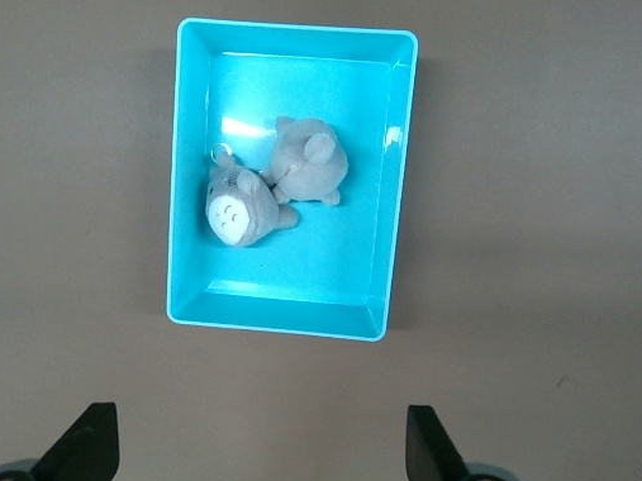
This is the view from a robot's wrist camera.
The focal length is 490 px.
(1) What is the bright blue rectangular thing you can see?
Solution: It's an open plastic tray or bin.
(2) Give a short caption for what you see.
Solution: Two grey plush toys in a blue tray
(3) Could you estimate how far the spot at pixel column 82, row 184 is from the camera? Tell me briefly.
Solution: 60.7 cm, roughly.
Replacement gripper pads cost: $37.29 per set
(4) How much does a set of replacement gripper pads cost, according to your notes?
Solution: $37.29 per set
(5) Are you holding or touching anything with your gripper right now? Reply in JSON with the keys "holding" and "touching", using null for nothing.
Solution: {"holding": null, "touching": null}
